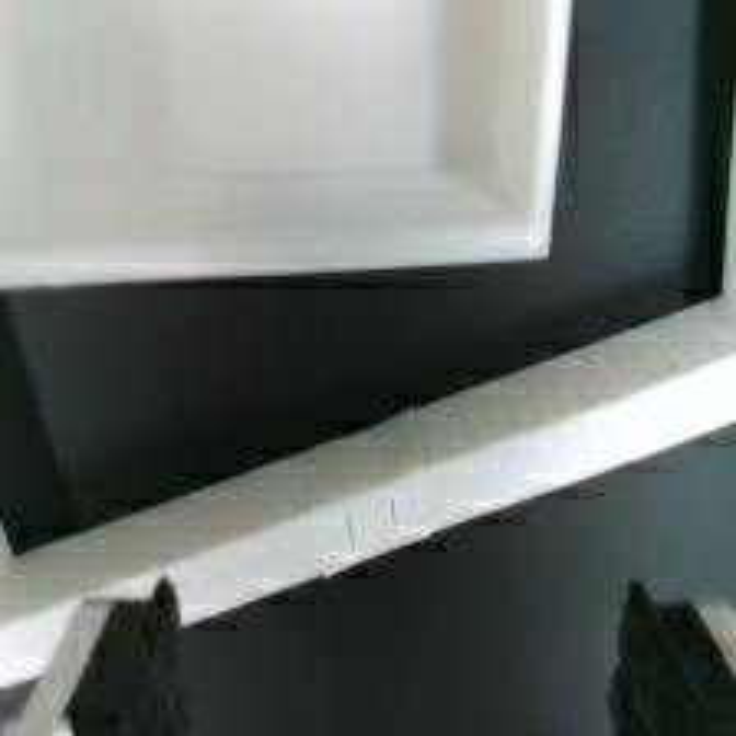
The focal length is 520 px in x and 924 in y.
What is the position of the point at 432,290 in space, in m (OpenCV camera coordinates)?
(0.027, -0.018, 0.237)

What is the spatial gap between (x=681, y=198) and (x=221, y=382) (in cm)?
21.4

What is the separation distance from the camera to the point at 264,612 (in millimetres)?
275

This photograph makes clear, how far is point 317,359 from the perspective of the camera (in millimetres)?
242

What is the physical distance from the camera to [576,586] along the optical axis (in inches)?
11.33

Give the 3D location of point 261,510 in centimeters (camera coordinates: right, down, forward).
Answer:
(-5.1, 3.8, 23.6)

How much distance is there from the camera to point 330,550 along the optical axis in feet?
0.772

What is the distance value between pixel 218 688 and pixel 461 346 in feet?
0.555

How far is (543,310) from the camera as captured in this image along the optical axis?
0.244 metres

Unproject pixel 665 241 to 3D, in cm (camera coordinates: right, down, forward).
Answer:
(13.4, -3.1, 23.9)

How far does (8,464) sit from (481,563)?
0.766 ft

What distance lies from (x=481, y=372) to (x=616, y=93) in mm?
89

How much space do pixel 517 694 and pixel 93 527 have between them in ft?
0.774

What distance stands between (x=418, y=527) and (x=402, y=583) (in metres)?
0.049

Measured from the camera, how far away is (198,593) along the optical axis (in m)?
0.235

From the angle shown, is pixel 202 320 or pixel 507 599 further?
pixel 507 599

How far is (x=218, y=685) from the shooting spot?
28.5 centimetres

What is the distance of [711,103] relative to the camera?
0.224 metres

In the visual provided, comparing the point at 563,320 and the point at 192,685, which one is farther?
the point at 192,685

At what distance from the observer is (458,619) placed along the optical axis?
0.945 ft

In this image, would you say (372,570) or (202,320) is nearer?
(202,320)
